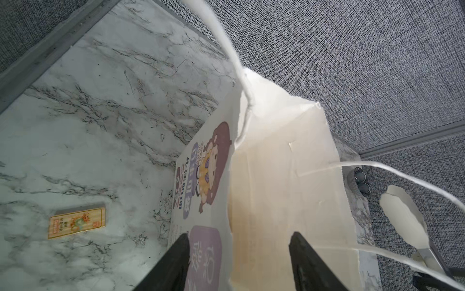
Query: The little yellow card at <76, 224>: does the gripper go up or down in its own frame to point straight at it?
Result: down
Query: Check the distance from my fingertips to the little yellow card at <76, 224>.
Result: 27.5 centimeters
